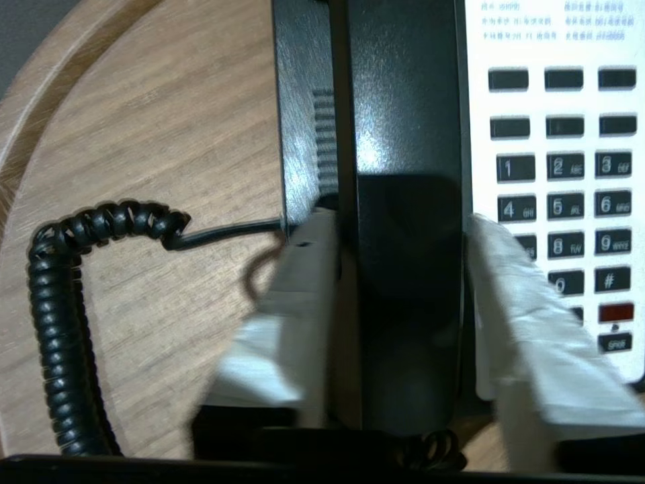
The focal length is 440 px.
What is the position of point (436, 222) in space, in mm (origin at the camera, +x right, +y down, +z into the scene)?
(27, -5, 102)

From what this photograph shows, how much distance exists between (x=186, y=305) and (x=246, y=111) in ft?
0.293

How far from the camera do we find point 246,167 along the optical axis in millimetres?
198

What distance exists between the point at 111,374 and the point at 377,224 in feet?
0.490

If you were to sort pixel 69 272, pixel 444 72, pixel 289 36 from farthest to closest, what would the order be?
1. pixel 69 272
2. pixel 289 36
3. pixel 444 72

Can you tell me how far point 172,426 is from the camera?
19.5cm

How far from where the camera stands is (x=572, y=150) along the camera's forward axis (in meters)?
0.157

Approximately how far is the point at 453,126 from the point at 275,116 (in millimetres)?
103

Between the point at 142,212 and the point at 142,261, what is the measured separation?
0.070 ft

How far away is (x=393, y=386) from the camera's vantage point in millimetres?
101

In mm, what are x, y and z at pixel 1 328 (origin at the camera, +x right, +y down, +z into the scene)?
(-131, 36, 189)

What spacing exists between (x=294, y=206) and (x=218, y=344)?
10.1 cm

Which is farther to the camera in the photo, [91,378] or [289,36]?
[91,378]

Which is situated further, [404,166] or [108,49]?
[108,49]

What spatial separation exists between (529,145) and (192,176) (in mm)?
140

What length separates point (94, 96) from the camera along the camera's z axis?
19.6cm

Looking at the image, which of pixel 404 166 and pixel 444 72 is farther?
pixel 444 72

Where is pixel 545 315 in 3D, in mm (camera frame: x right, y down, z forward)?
(35, 12, 66)

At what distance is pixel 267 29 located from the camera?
0.200 m

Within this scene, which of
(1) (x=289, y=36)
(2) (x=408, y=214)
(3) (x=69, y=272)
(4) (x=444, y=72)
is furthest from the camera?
(3) (x=69, y=272)

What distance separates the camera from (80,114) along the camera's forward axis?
0.195 meters

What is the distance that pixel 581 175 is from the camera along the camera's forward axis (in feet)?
0.518

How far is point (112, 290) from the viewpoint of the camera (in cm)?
19.2
